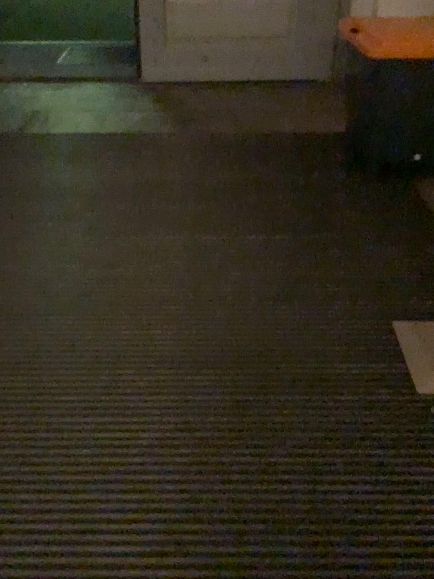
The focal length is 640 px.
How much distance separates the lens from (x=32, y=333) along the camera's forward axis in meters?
2.33

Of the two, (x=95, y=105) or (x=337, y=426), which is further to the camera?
(x=95, y=105)

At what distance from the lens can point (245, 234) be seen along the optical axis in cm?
304

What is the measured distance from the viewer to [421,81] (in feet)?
10.3

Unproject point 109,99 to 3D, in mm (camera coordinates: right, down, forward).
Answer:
(-818, -1451, 4903)

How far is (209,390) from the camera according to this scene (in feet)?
6.82

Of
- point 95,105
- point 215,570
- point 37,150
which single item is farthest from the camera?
point 95,105

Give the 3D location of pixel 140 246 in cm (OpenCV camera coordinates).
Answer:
(-35, -20, 292)

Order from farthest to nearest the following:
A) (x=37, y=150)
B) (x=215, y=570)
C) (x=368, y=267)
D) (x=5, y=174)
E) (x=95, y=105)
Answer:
(x=95, y=105) → (x=37, y=150) → (x=5, y=174) → (x=368, y=267) → (x=215, y=570)

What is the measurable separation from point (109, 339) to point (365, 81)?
1916 millimetres

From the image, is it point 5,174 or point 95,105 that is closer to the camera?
point 5,174

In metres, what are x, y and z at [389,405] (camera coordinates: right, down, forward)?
(0.54, 0.36, 2.02)

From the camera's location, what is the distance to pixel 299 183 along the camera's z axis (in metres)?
3.56

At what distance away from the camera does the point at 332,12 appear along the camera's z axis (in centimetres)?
482

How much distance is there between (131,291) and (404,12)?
2.88m

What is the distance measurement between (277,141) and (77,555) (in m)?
3.12

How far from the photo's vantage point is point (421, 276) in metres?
2.70

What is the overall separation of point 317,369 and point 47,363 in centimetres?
92

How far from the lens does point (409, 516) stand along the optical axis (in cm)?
166

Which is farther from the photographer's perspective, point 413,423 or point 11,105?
point 11,105

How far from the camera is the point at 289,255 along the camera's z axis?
2868 millimetres

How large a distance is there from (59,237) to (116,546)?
68.3 inches

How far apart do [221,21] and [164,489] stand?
4.09 m
